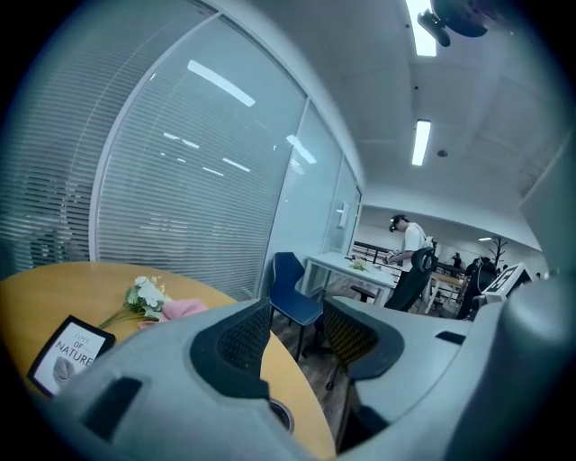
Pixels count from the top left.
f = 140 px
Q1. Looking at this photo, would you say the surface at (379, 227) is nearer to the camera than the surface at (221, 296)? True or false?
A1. false

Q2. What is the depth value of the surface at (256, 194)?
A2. 0.90 m

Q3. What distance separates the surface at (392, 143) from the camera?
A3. 2.04 m

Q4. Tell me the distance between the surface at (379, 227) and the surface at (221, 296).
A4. 4.17 m

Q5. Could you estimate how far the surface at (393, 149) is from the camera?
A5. 2.28 m

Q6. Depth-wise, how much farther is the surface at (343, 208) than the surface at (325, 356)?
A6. 1.39 m

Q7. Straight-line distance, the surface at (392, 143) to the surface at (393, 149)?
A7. 0.33 m

